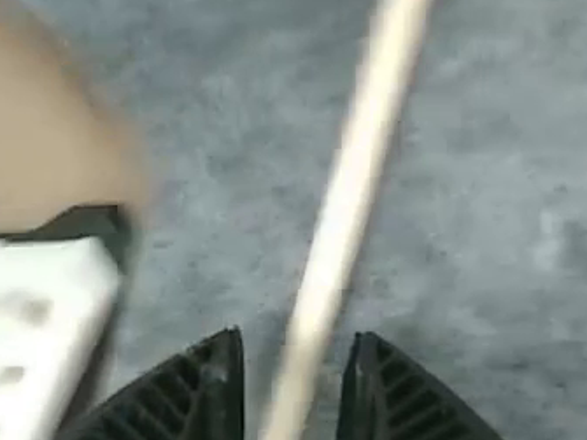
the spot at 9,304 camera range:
115mm
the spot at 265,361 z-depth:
128mm
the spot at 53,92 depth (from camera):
123mm
